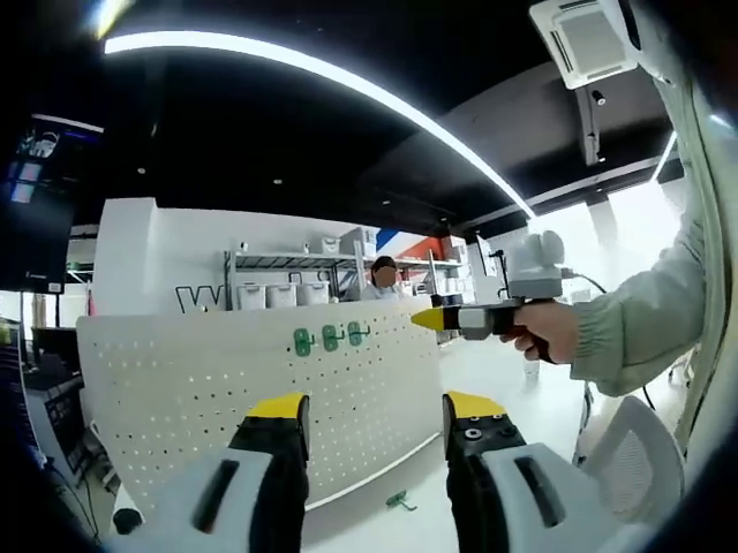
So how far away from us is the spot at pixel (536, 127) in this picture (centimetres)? 216.6 cm
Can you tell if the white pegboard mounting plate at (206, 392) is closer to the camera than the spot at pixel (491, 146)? Yes
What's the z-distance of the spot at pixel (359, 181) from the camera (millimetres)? 3072 mm
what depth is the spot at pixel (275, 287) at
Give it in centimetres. 225.5 cm
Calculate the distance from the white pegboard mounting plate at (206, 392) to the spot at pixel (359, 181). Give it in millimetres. 3190 mm
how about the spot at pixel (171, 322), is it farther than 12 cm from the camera Yes
